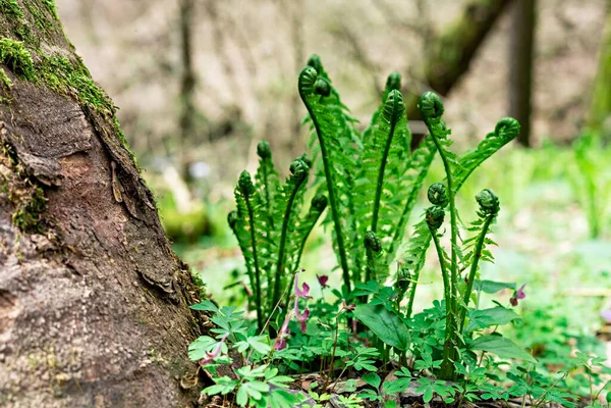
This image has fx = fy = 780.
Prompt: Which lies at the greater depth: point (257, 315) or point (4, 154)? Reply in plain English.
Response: Looking at point (257, 315) and point (4, 154), the one further back is point (257, 315).

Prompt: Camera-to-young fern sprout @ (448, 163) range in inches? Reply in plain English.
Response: The range from the camera to the young fern sprout @ (448, 163) is 30.9 inches.

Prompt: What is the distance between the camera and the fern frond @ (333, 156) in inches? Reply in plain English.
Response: The distance between the lens and the fern frond @ (333, 156) is 34.8 inches.

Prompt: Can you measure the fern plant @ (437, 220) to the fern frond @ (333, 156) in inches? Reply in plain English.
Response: The Euclidean distance from the fern plant @ (437, 220) to the fern frond @ (333, 156) measures 7.0 inches.

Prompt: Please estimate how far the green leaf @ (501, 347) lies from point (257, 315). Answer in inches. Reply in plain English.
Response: The actual distance between the green leaf @ (501, 347) and point (257, 315) is close to 11.5 inches.

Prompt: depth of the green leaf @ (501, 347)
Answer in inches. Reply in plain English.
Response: In camera coordinates, the green leaf @ (501, 347) has a depth of 30.2 inches.

